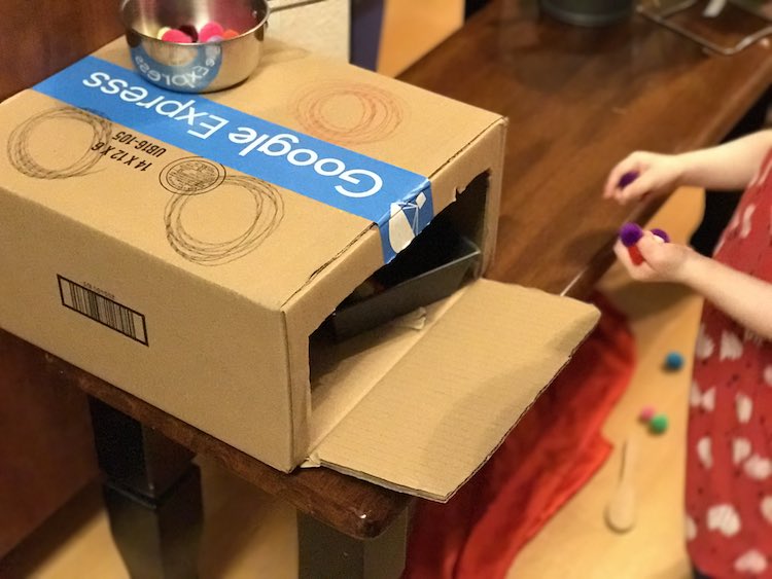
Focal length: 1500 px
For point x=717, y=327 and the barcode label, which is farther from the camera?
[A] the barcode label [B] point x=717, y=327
[B]
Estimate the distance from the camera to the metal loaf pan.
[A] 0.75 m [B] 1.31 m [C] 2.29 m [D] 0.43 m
[B]
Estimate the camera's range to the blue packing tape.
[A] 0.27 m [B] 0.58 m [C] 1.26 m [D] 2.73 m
[C]
